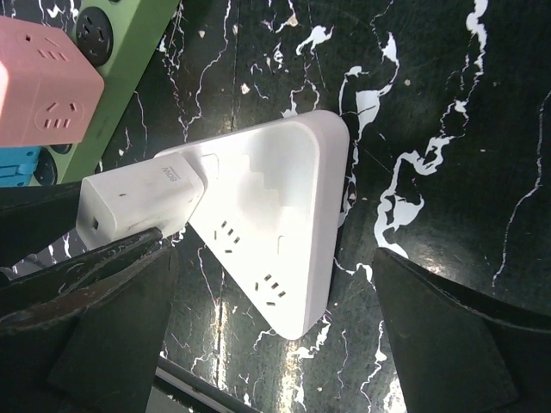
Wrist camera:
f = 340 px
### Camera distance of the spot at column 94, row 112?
approximately 0.241 meters

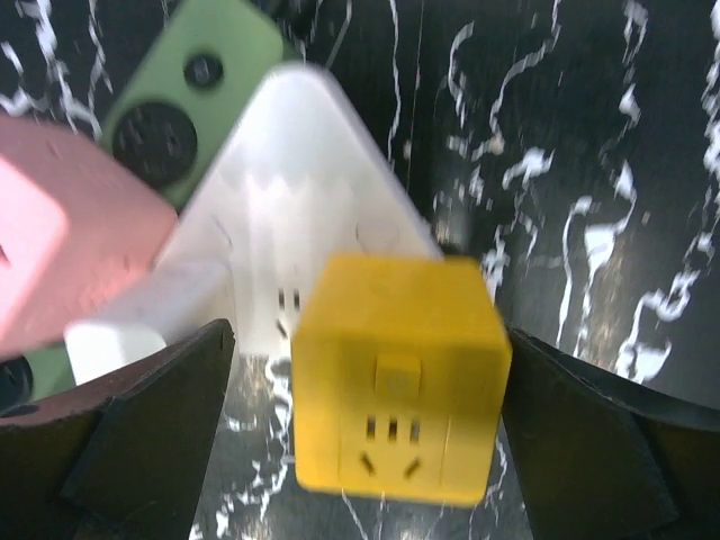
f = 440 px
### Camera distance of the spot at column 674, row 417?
approximately 0.070 meters

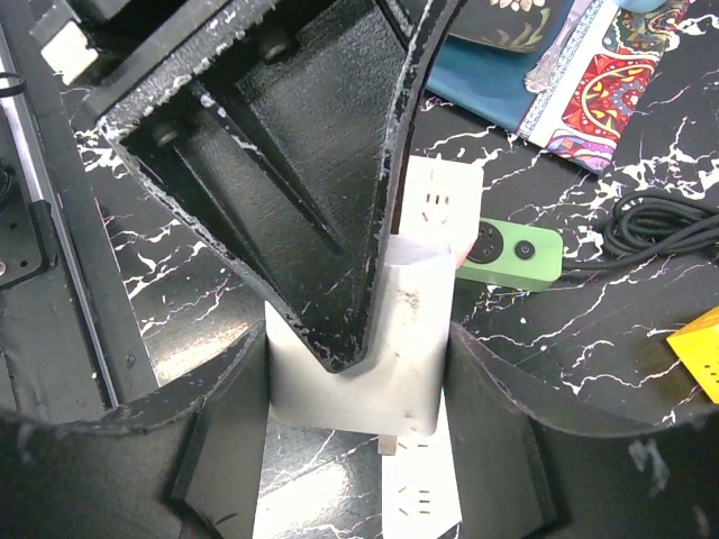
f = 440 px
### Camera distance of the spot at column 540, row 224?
approximately 0.391 meters

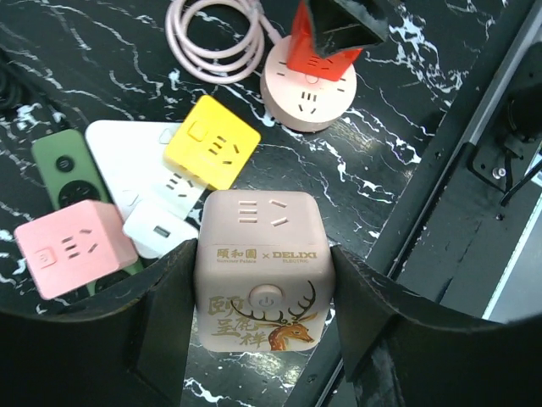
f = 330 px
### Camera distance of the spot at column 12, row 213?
approximately 0.323 meters

